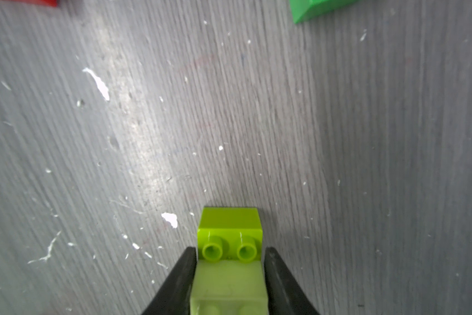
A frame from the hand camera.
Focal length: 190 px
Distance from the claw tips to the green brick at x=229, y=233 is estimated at 1.9 centimeters.
